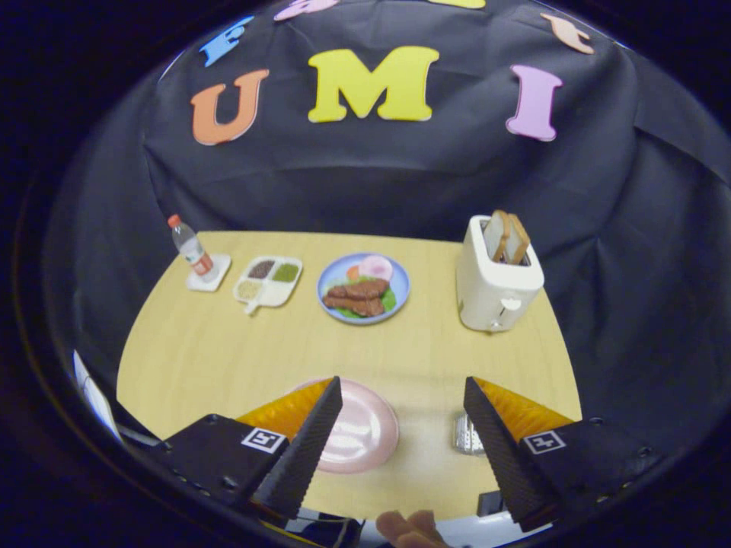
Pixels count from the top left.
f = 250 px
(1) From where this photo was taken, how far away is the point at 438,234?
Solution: ~76.8 centimetres
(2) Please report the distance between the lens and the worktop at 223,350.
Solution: ~42.8 centimetres
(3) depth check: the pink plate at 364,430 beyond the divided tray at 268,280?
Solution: nope
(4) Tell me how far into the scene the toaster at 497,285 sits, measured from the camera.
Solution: ~34.0 centimetres
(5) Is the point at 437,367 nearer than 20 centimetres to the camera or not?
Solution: nope
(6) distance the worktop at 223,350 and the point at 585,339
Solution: ~116.1 centimetres
